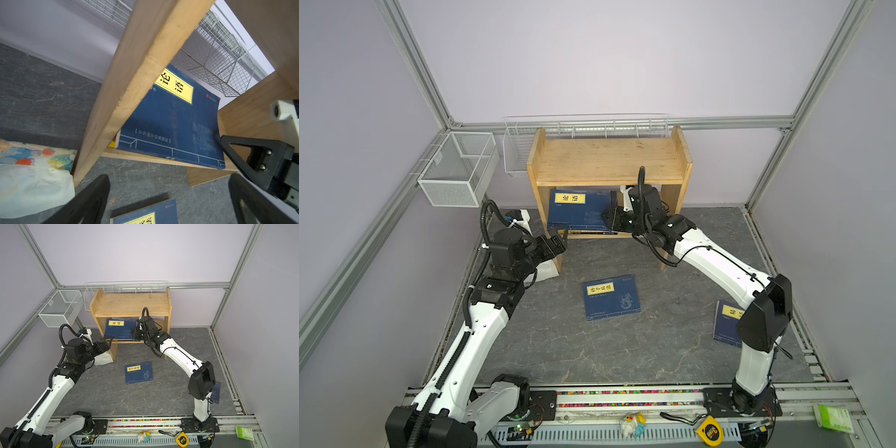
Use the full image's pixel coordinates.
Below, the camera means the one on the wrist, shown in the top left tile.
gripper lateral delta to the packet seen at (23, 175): 24 cm left.
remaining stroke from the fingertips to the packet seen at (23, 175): 8 cm.
